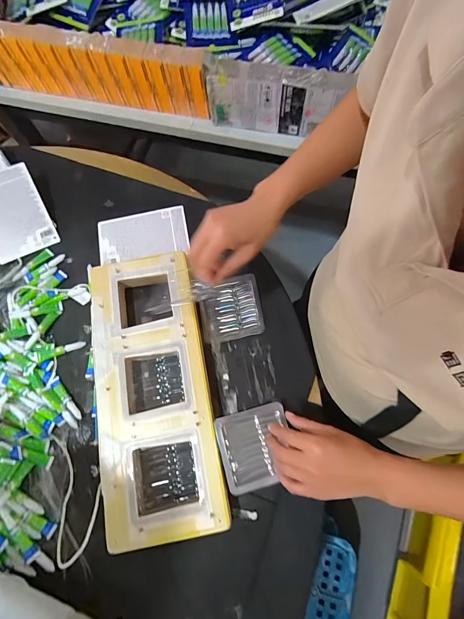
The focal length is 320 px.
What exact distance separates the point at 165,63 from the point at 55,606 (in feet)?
2.78

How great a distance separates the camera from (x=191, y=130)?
2.305ft

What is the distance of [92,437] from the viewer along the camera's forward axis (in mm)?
496

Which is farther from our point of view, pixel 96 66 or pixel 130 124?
pixel 130 124

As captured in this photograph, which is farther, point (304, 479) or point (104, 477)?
point (104, 477)

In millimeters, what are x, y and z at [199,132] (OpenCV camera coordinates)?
(-70, -381, 700)

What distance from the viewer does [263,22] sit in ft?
2.30

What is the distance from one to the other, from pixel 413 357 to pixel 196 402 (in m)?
0.31

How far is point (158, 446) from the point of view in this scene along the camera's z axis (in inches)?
18.58

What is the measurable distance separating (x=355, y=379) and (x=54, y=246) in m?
0.58

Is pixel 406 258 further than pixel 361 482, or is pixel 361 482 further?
pixel 361 482

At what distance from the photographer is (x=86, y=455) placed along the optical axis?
503 mm

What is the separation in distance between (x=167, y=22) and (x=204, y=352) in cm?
77.3

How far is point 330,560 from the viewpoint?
0.72 metres

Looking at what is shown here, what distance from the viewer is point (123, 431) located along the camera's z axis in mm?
475

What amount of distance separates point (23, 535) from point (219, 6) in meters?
1.06

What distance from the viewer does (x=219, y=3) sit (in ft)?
2.37

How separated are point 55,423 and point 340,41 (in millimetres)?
895

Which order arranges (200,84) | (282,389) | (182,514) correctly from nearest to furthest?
(182,514)
(282,389)
(200,84)

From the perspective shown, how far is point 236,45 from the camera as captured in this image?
2.367 ft

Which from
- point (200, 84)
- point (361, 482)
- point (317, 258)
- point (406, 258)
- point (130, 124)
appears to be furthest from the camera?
point (317, 258)

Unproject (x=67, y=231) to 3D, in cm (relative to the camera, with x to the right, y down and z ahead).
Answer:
(-32.3, -15.3, 63.6)

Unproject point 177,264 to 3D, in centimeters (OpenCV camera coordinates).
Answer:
(-9.4, -7.9, 56.1)
